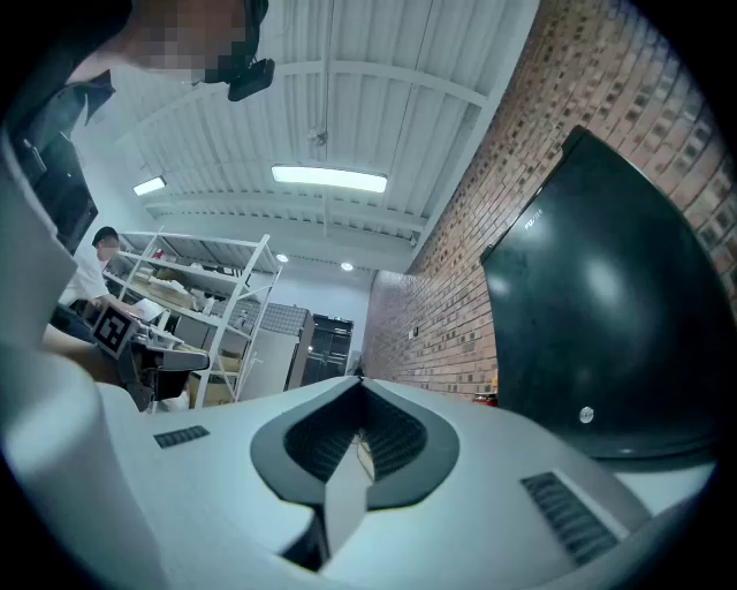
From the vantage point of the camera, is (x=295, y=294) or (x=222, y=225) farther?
(x=295, y=294)

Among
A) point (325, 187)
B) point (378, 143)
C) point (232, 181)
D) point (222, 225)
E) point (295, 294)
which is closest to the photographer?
point (378, 143)

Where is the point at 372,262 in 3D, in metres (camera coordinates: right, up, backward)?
(0.098, 0.463, -2.628)

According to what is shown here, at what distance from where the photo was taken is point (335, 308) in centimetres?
539.2

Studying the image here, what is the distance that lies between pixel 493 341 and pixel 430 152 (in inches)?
72.67

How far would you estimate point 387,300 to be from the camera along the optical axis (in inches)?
139.19

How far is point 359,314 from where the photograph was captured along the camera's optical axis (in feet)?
17.88

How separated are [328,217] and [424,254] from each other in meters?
1.34

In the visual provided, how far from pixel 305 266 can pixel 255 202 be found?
11.400 ft

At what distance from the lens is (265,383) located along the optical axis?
231.5cm

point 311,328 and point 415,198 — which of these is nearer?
point 415,198

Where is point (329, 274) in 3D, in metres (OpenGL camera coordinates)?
(-1.204, 0.588, -5.715)

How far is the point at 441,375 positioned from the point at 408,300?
1.24 meters

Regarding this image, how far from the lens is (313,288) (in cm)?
551.7

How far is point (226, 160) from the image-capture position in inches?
64.99

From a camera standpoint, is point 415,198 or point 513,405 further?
point 415,198

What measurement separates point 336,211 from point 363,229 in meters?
0.55

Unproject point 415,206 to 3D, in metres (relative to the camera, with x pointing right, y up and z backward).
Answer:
(0.637, 1.113, -2.089)

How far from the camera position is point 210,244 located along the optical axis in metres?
1.65

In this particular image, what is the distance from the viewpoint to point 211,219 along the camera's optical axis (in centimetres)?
246.6

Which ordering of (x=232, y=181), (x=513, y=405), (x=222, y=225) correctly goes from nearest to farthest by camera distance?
(x=513, y=405)
(x=232, y=181)
(x=222, y=225)

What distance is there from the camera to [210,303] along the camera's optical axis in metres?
1.23

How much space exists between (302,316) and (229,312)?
1.60 meters
